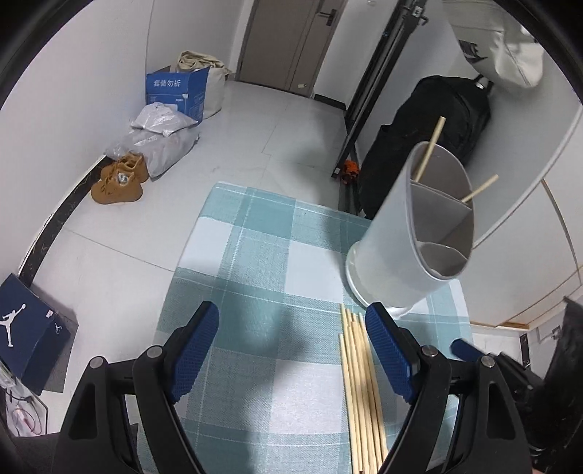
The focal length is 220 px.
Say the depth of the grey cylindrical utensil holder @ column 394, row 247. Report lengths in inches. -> The depth of the grey cylindrical utensil holder @ column 394, row 247 is 7.4 inches.
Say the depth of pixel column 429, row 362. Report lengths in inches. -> The depth of pixel column 429, row 362 is 2.4 inches.
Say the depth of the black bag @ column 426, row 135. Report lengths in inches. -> The depth of the black bag @ column 426, row 135 is 14.4 inches.
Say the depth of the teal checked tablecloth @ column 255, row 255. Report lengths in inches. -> The depth of the teal checked tablecloth @ column 255, row 255 is 10.0 inches.
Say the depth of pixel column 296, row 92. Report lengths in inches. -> The depth of pixel column 296, row 92 is 77.7 inches.
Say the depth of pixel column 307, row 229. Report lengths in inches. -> The depth of pixel column 307, row 229 is 11.8 inches.
